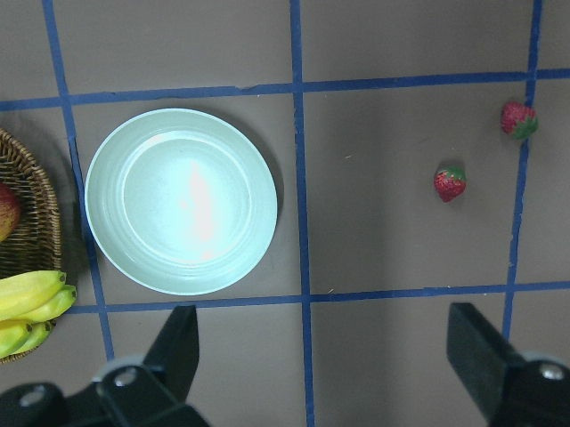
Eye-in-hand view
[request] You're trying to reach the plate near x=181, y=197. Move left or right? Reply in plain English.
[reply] To line up with the plate, the gripper must shift left.
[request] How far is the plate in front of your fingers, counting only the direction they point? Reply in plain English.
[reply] Measured along the approach axis, the fingertips are short of the plate by 29 centimeters.
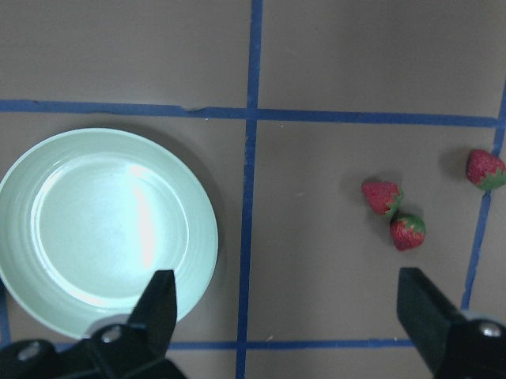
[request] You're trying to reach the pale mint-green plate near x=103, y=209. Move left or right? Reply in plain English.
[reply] To line up with the pale mint-green plate, the gripper must shift left.
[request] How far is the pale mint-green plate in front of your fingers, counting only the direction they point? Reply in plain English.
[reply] Measured along the approach axis, the fingertips are short of the pale mint-green plate by 18 centimeters.
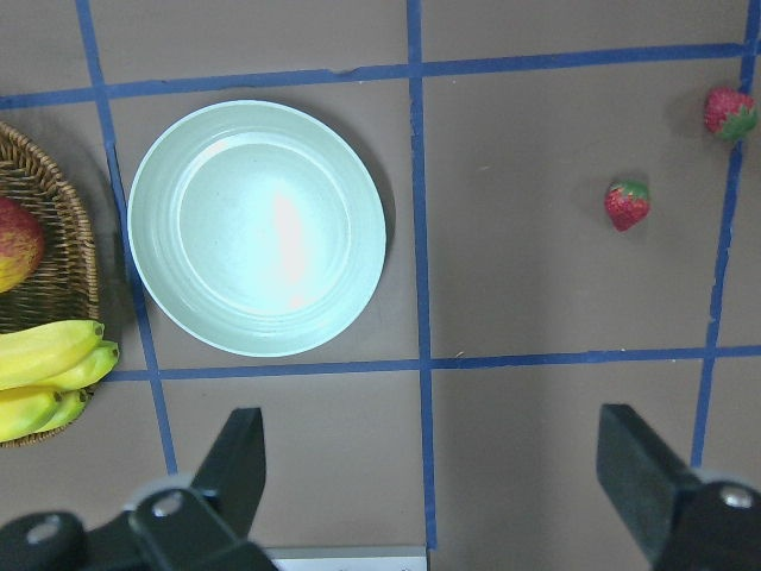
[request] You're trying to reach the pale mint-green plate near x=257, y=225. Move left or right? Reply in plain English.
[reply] To line up with the pale mint-green plate, the gripper must shift left.
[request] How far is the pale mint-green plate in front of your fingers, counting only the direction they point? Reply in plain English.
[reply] Measured along the approach axis, the fingertips are short of the pale mint-green plate by 29 centimeters.
